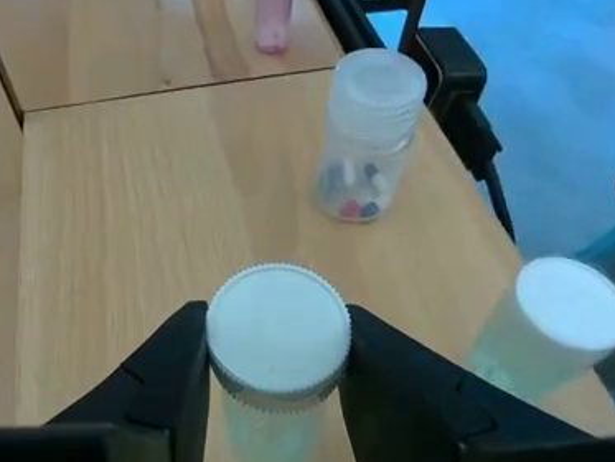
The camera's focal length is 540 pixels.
- camera distance: the spot at pixel (507, 339) less than the white ribbed cap at pixel (276, 334)? True or false?
= false
- Estimate how far from the lens the spot at pixel (12, 50) is. Measure in inches.
= 13.9
- how far behind the spot at pixel (277, 378), depth-wise, is the spot at pixel (173, 228)? Measure in inches.
= 4.9
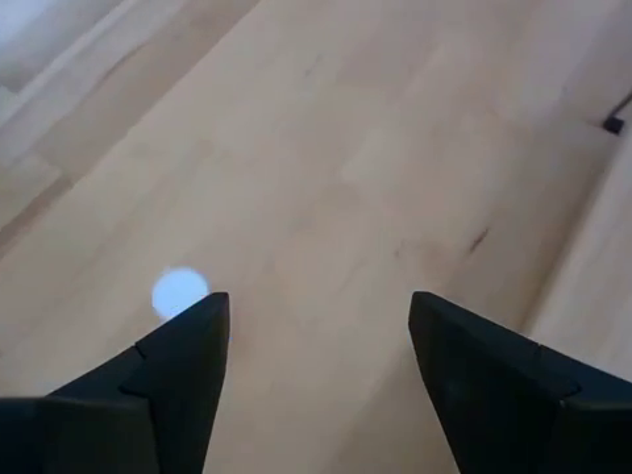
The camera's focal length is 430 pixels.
- camera distance: the spot at pixel (507, 107) less than the spot at pixel (362, 270)? True or false?
= false
- Estimate how far from the lens the white-capped medicine bottle at pixel (179, 290) is. Measure in inches.
= 10.2
- how far behind the spot at pixel (419, 396), depth-wise, is the spot at pixel (574, 221)? Measure in inches.
= 1.7
